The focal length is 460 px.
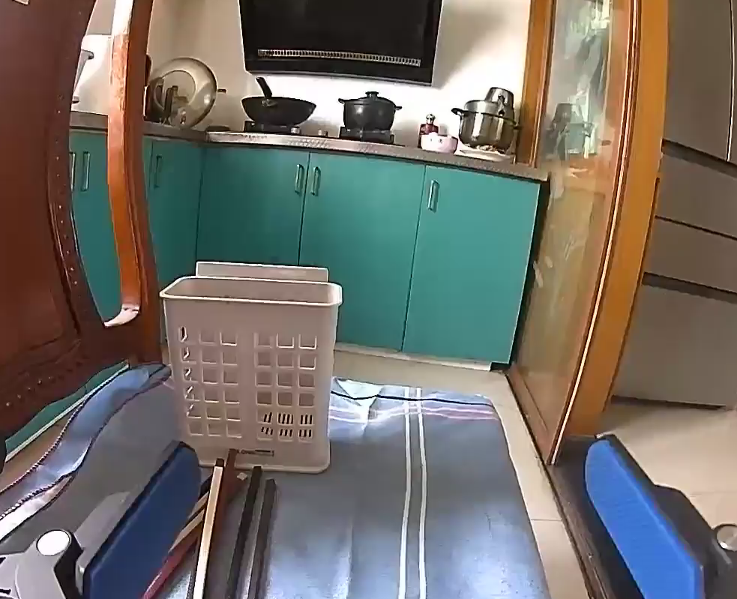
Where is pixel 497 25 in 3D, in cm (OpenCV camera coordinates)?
(60.1, -132.8, 188.6)

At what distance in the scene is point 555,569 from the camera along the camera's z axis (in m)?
0.797

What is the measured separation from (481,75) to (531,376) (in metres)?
1.403

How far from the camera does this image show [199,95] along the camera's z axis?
1.630 meters

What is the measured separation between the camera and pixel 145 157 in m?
1.245

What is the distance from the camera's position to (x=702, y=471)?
3.674ft

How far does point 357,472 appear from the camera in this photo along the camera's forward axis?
390 mm

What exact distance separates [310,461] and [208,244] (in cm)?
150.9

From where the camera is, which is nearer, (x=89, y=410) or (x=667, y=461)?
(x=89, y=410)

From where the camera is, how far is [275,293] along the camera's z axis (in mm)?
408

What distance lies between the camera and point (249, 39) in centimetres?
185.4

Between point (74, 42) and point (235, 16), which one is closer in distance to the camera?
point (74, 42)

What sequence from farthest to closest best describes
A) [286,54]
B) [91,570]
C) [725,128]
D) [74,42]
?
[286,54]
[725,128]
[74,42]
[91,570]

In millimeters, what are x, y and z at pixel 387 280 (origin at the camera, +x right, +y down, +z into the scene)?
(72, -73, 1715)

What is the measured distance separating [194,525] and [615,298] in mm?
1224

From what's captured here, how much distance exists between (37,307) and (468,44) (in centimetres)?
214.8

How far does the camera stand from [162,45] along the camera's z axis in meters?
1.833

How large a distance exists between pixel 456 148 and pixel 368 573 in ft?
5.429

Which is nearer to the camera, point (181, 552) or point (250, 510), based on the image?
point (181, 552)

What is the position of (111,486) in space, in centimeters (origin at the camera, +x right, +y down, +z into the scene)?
(-21.5, 15.2, 31.6)

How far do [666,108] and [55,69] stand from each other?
1.731 meters

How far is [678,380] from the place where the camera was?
4.966ft

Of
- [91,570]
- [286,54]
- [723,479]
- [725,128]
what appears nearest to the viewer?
[91,570]
